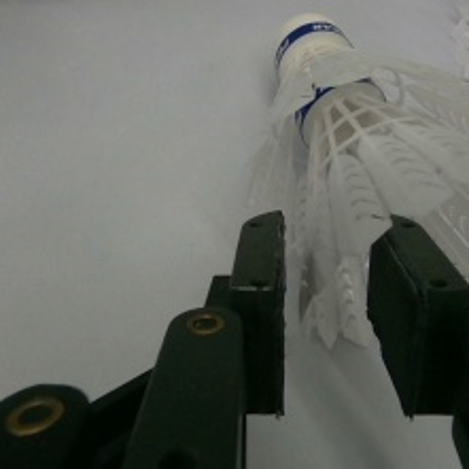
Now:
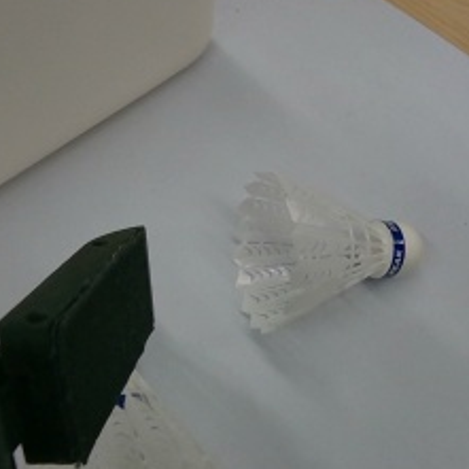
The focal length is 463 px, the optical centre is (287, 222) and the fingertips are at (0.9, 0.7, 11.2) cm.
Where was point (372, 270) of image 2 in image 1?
out of view
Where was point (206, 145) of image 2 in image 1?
out of view
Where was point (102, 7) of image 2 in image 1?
out of view
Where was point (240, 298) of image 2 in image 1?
[455, 47]
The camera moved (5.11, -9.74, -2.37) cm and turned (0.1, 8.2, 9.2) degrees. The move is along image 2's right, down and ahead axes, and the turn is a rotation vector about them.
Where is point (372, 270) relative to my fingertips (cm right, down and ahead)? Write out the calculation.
In image 1: out of view, so can't triangulate
Depth: about 19.6 cm
Right of the camera = (x - centre x) * depth / focal length = (372 - 287) * 19.6 / 463 = 3.6 cm
Down from the camera = (y - centre y) * depth / focal length = (270 - 222) * 19.6 / 463 = 2.0 cm
Offset = (right, down, depth) - fingertips = (3.6, 2.0, 19.6) - (0.9, 0.7, 11.2) = (2.7, 1.3, 8.4) cm
Between the fingers? no
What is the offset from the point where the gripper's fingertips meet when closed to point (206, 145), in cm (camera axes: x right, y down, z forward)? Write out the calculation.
In image 1: out of view, so can't triangulate
Depth: about 24.1 cm
Right of the camera = (x - centre x) * depth / focal length = (206 - 287) * 24.1 / 463 = -4.2 cm
Down from the camera = (y - centre y) * depth / focal length = (145 - 222) * 24.1 / 463 = -4.0 cm
Offset = (right, down, depth) - fingertips = (-4.2, -4.0, 24.1) - (0.9, 0.7, 11.2) = (-5.1, -4.7, 12.9) cm
Between the fingers? no
